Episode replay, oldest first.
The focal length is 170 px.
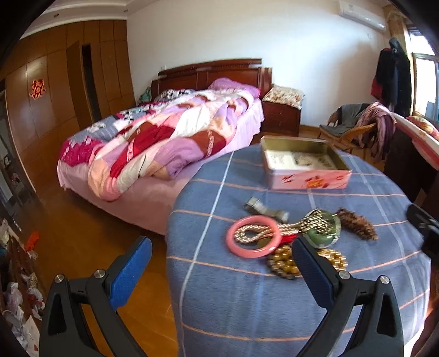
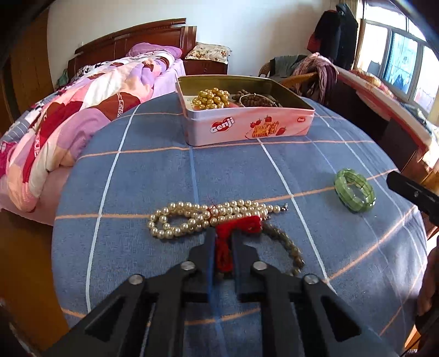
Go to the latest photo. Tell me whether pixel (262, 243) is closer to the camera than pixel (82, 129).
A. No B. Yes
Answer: B. Yes
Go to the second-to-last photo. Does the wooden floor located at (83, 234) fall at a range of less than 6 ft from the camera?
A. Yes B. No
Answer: A. Yes
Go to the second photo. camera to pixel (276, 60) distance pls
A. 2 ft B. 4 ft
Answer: B. 4 ft
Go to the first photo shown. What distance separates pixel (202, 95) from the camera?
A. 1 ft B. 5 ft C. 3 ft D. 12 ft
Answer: B. 5 ft
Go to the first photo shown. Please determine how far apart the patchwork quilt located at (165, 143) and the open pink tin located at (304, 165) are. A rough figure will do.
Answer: 2 ft
